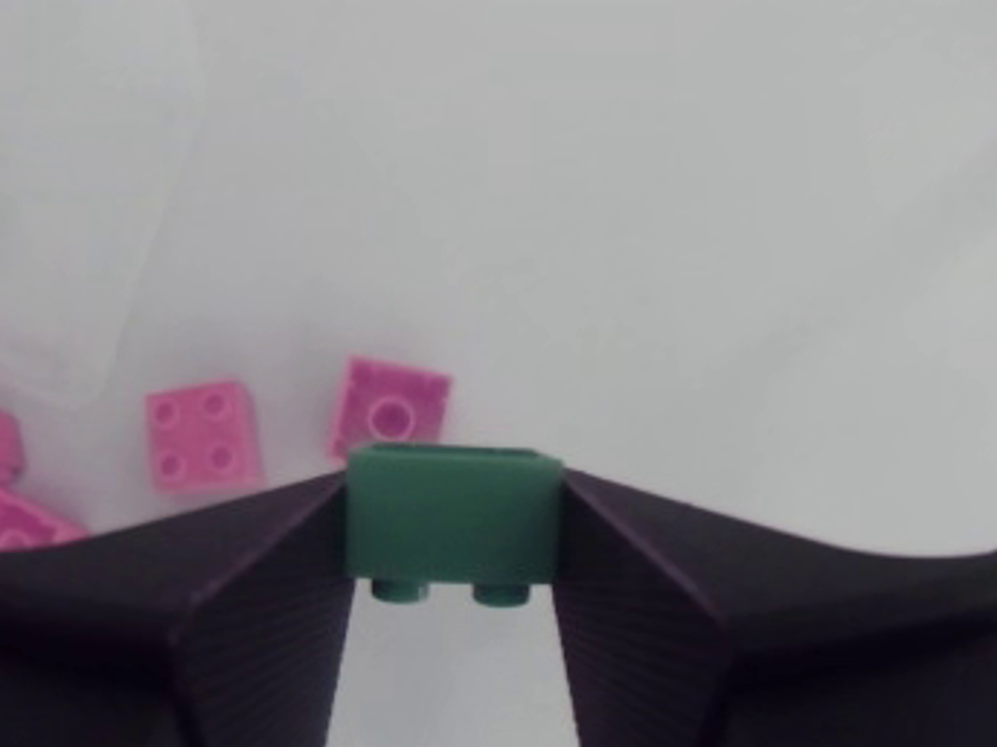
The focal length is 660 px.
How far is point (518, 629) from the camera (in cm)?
18.5
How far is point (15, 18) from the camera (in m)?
0.27
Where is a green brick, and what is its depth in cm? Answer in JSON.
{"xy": [451, 527], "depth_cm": 8.8}
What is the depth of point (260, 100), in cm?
25.0
